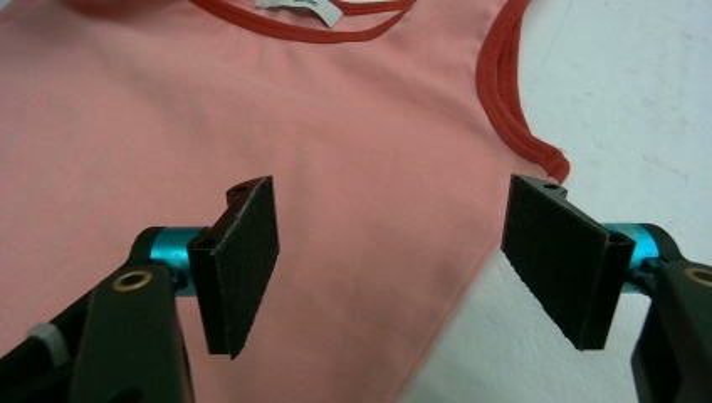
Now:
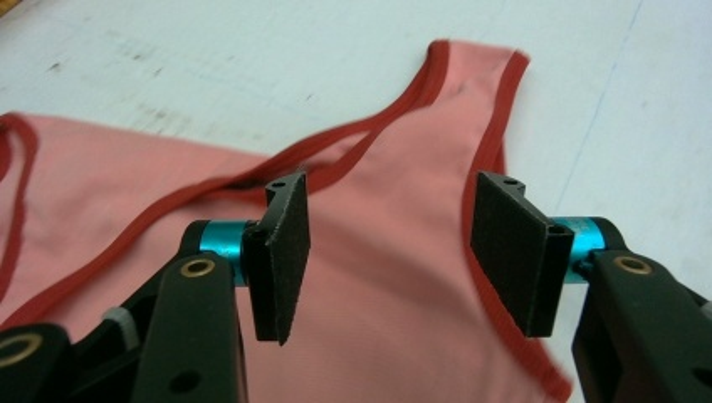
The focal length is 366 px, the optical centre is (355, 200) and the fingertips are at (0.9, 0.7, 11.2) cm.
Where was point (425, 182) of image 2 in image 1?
[448, 41]
